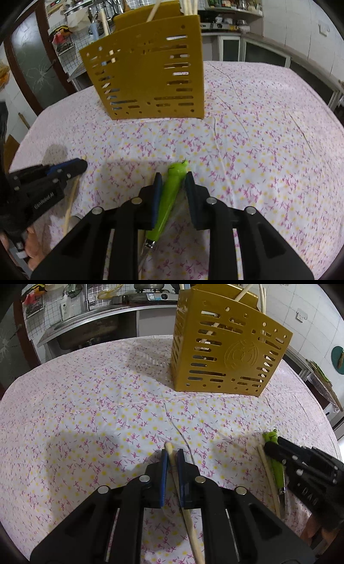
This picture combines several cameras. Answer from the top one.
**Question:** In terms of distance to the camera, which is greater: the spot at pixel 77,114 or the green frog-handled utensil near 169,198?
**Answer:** The spot at pixel 77,114

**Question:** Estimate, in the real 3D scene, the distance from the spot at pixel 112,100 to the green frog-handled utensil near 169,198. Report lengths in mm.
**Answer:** 154 millimetres

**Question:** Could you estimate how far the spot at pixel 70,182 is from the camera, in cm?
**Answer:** 13.9 centimetres

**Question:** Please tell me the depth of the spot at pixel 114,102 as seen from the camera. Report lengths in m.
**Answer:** 0.180 metres

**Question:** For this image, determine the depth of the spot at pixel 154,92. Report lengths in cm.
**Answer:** 15.5 centimetres

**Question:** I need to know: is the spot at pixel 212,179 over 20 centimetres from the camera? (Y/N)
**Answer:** N

